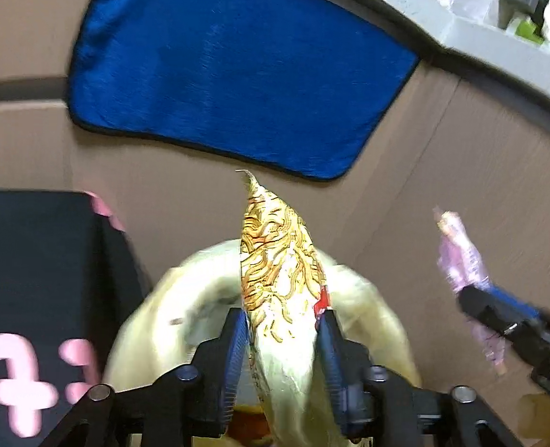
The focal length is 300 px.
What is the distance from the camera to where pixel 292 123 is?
32.4 cm

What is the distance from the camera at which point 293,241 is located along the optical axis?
0.401 feet

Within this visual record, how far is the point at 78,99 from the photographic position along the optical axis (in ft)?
0.70

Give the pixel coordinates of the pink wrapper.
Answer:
[459,259]

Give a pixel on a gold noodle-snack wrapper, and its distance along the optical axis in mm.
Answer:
(279, 266), 114 mm

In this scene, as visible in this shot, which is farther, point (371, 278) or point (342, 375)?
point (371, 278)

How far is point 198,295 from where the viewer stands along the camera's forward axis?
219mm

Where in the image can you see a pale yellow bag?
(164, 314)

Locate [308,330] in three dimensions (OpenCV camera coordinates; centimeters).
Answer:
(1.2, 4.0, 10.4)

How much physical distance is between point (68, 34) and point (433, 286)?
0.49 metres

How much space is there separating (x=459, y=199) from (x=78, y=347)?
1.332 feet

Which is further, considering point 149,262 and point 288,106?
point 149,262

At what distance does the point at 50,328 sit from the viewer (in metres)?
0.15

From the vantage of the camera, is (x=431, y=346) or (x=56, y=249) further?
(x=431, y=346)

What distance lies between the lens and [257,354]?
10.1 cm

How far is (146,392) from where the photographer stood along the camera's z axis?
71 millimetres

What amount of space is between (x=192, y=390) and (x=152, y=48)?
10.54 inches

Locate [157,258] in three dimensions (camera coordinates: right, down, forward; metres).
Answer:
(-0.161, 0.046, 0.380)

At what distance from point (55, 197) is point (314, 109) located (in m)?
0.30

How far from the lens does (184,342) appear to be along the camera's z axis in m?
0.18
